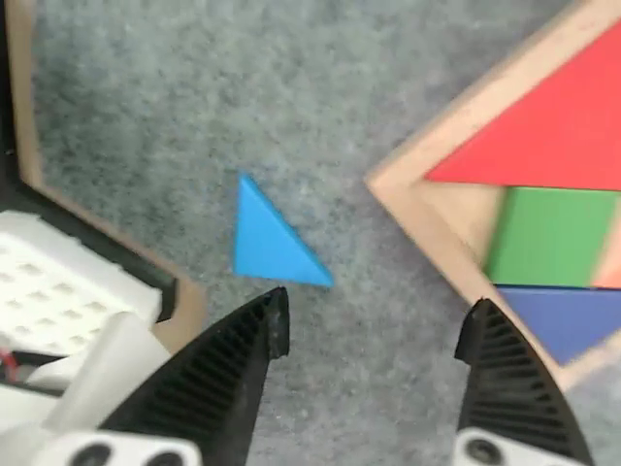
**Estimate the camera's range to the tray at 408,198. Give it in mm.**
141 mm.

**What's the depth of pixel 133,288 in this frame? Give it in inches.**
6.3 in.

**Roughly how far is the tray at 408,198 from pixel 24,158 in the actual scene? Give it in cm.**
12.7 cm.

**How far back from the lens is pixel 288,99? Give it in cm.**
13.4 cm.

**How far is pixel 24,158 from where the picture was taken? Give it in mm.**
148 mm.

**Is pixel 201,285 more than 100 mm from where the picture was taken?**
Yes.

